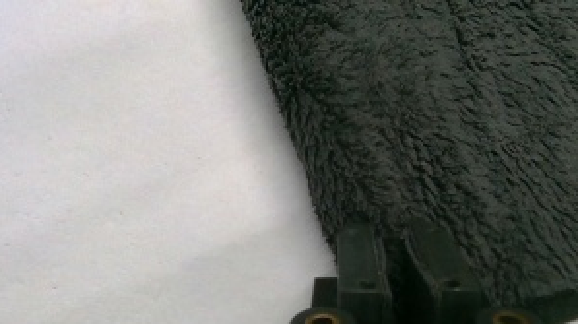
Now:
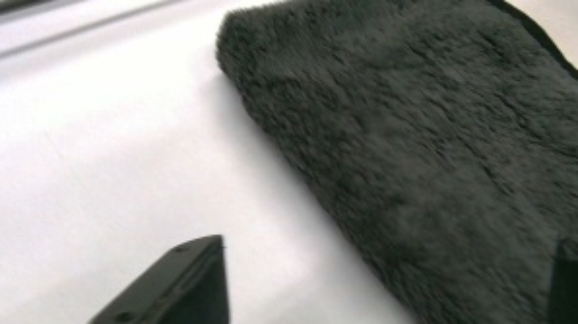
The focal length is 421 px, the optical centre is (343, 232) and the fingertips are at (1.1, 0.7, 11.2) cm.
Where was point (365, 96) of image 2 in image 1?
out of view
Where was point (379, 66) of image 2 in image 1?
out of view
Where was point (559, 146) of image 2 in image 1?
[556, 45]
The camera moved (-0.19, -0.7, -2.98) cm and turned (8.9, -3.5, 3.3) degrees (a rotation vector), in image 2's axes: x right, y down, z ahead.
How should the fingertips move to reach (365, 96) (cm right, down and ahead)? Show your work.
In image 1: out of view, so can't triangulate
Depth ≈ 16.7 cm
Right of the camera = (x - centre x) * depth / focal length = (365 - 343) * 16.7 / 421 = 0.9 cm
Down from the camera = (y - centre y) * depth / focal length = (96 - 232) * 16.7 / 421 = -5.4 cm
Offset = (right, down, depth) - fingertips = (0.9, -5.4, 16.7) - (1.1, 0.7, 11.2) = (-0.2, -6.1, 5.5) cm
Would the fingertips close on that exact spot? no
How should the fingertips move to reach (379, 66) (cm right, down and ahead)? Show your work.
In image 1: out of view, so can't triangulate
Depth ≈ 17.6 cm
Right of the camera = (x - centre x) * depth / focal length = (379 - 343) * 17.6 / 421 = 1.5 cm
Down from the camera = (y - centre y) * depth / focal length = (66 - 232) * 17.6 / 421 = -6.9 cm
Offset = (right, down, depth) - fingertips = (1.5, -6.9, 17.6) - (1.1, 0.7, 11.2) = (0.4, -7.6, 6.4) cm
Would the fingertips close on that exact spot? no
